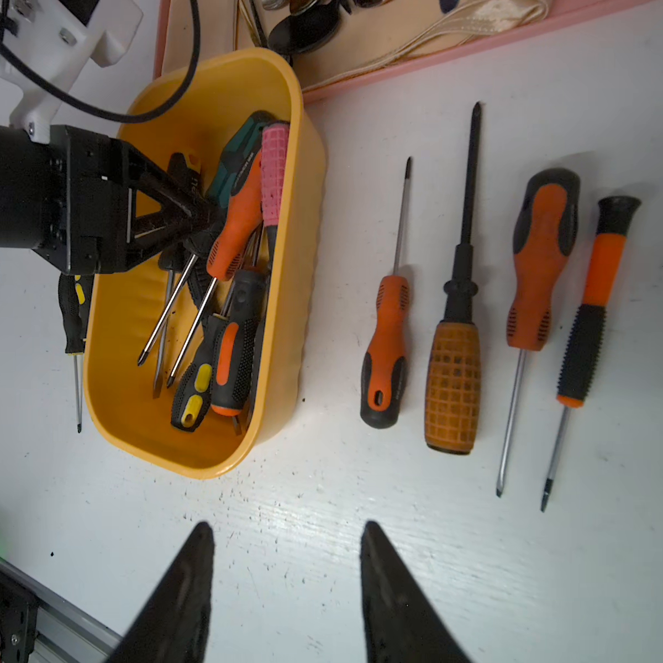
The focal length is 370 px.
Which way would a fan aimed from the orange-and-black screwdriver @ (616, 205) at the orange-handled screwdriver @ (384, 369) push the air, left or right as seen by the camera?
left
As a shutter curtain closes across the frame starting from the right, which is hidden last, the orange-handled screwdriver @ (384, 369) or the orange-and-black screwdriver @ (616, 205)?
the orange-handled screwdriver
